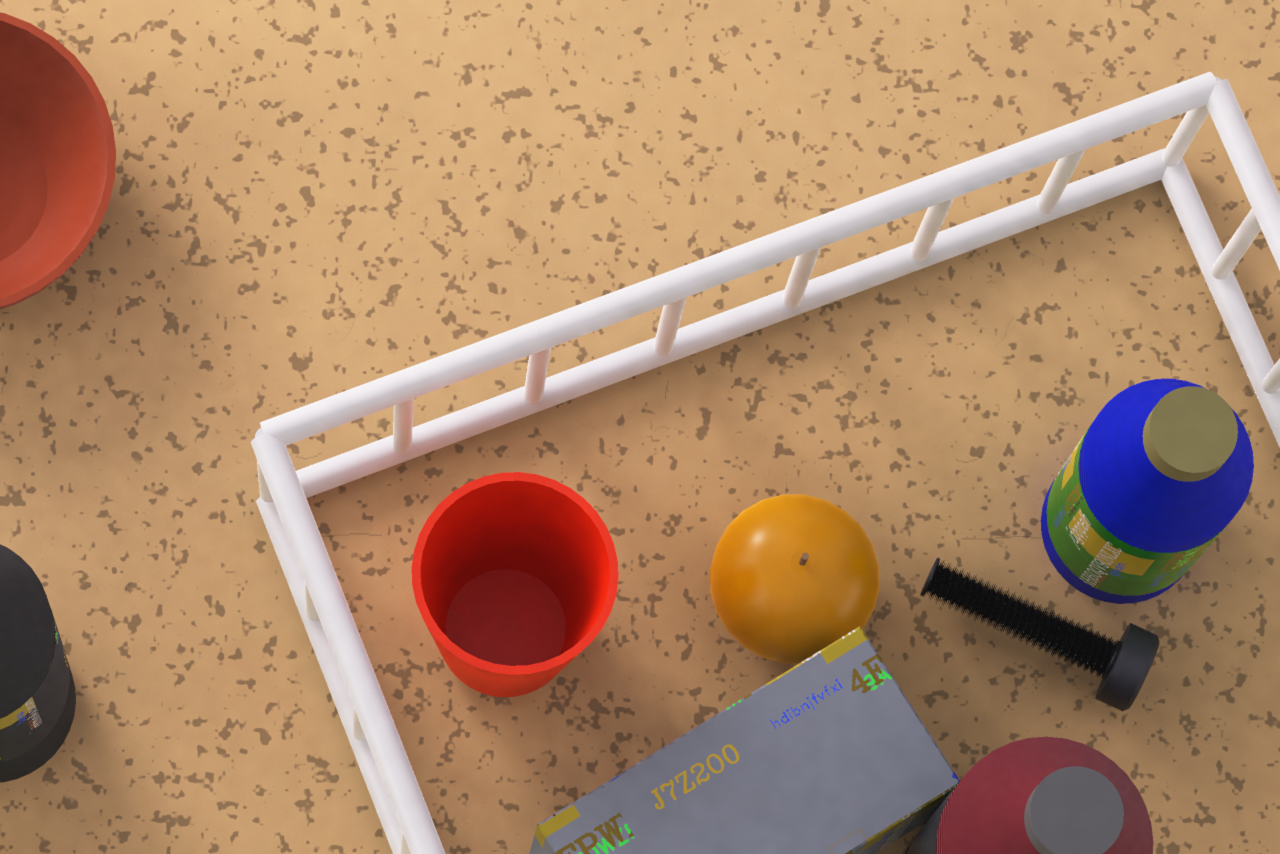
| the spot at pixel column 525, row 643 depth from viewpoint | 160 cm |
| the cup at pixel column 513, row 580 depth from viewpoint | 161 cm |
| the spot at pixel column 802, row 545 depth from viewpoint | 156 cm |
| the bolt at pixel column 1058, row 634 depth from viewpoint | 160 cm |
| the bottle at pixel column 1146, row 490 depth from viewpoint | 151 cm |
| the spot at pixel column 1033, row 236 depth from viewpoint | 165 cm |
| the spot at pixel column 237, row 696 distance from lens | 159 cm |
